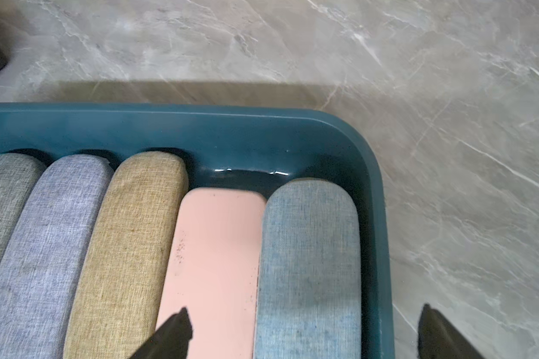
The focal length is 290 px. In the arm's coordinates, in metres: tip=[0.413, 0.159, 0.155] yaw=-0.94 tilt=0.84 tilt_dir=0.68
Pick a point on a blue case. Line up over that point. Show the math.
Blue case: at (309, 260)
Spot straight below the gripper: (305, 314)
Gap right in the picture ≈ 0.003 m
Gap up in the picture ≈ 0.026 m
Picture right, in the arm's axes = (cos(yaw), sin(yaw)) = (cos(-0.94), sin(-0.94)) = (0.590, -0.808)
Picture up, in the arm's axes = (-sin(yaw), cos(yaw)) = (0.808, 0.590)
Move = gap right × picture right + gap up × picture up = 0.003 × (0.590, -0.808) + 0.026 × (0.808, 0.590) = (0.023, 0.013) m
Target = tip + move = (0.413, 0.159) + (0.023, 0.013) = (0.436, 0.172) m
Length of the move = √(0.023² + 0.013²) = 0.026 m
Lined up before moving (within 0.02 m)? 0.026 ≥ 0.02, so no
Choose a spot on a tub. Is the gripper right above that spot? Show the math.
Tub: at (137, 115)
Spot straight below the gripper: (305, 314)
Gap right in the picture ≈ -0.121 m
Gap up in the picture ≈ 0.119 m
Picture right, in the arm's axes = (cos(yaw), sin(yaw)) = (cos(-0.94), sin(-0.94)) = (0.590, -0.808)
Picture up, in the arm's axes = (-sin(yaw), cos(yaw)) = (0.808, 0.590)
Move = gap right × picture right + gap up × picture up = -0.121 × (0.590, -0.808) + 0.119 × (0.808, 0.590) = (0.025, 0.168) m
Target = tip + move = (0.413, 0.159) + (0.025, 0.168) = (0.438, 0.327) m
Length of the move = √(0.025² + 0.168²) = 0.170 m
Lined up (within 0.02 m)? 0.170 ≥ 0.02, so no
